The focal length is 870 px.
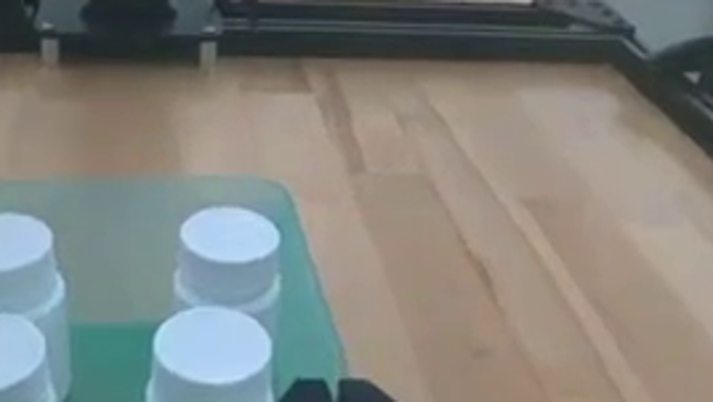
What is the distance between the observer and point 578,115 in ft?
1.98

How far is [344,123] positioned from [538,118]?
0.13 m

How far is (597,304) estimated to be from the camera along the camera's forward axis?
0.42 metres

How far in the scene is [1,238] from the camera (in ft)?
0.92

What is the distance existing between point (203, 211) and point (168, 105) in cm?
24.6

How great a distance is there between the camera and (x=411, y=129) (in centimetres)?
55.4

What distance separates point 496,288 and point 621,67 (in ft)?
1.05

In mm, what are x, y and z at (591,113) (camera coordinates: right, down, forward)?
(155, -57, 611)

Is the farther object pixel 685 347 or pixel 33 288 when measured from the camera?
pixel 685 347

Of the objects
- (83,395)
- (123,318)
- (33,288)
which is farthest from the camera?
(123,318)

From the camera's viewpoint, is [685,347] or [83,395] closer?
[83,395]

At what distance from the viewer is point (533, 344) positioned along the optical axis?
1.274 feet

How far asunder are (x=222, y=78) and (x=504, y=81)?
0.656ft

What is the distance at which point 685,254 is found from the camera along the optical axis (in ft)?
1.55

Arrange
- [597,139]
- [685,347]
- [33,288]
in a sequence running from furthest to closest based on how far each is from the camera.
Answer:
[597,139], [685,347], [33,288]

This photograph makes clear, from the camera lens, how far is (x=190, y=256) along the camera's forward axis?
0.967 feet

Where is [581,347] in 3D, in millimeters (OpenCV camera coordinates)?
(99, 66, 393)

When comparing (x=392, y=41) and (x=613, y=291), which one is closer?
(x=613, y=291)

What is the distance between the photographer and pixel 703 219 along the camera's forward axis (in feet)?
1.66

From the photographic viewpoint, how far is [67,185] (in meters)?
0.33

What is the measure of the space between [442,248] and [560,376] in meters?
0.10

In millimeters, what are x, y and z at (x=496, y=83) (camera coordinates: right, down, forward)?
(95, -80, 632)

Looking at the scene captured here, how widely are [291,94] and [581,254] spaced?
221 mm
